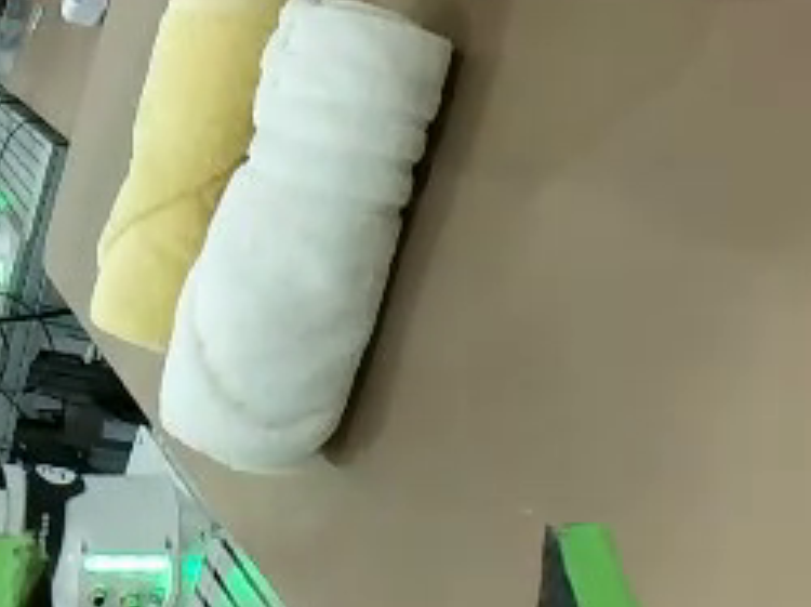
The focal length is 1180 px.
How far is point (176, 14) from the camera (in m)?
0.666
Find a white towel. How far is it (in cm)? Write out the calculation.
Pixel: (293, 264)
Edge pixels: (225, 461), (381, 10)
Span in the image = sqrt((381 - 225)^2 + (461 - 10)^2) = 477 px
Physical span ≈ 20.4 cm
Distance from the camera = focal length * physical span / span in the image = 1180 * 20.4 / 477 = 50.5 cm
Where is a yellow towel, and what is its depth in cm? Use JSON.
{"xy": [193, 131], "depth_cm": 64.9}
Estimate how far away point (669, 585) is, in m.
0.337
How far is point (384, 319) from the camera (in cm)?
52.7
